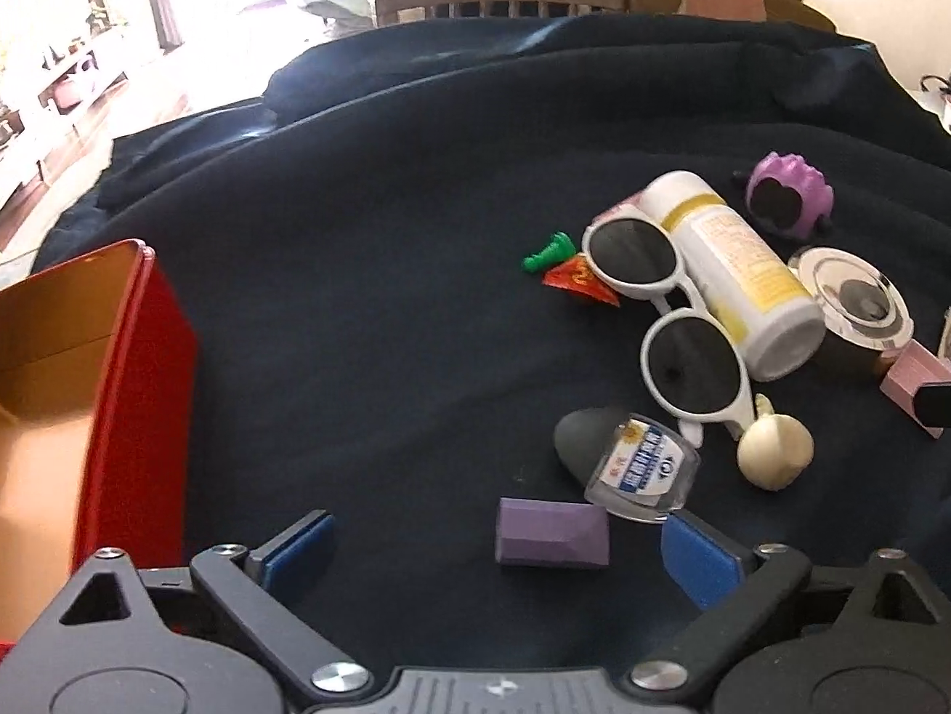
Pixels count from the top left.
Operator: Left or right: which way does the dark cloth at (387, 376) travel to reach the orange wrapper at (572, 274) in this shot?
Robot: right
Operator: To get to the white bottle at (774, 323) in this view, which way must the purple block at (536, 533) slide, left or right?
Robot: right
Operator: Direction in the image for moving the red box at (56, 385) to the purple block at (536, 533)? Answer up or down.
Robot: down
Operator: If the robot picked up the red box at (56, 385) and carried it over to the orange wrapper at (572, 274), would it move up or down in the image?
Robot: up
Operator: On the screen, which way vertically is the dark cloth at (387, 376) from the purple block at (536, 533)? Up or down?
Robot: up
Operator: To get the purple block at (536, 533) to the white bottle at (774, 323), which way does it have to go in the frame: down or up?
Robot: up
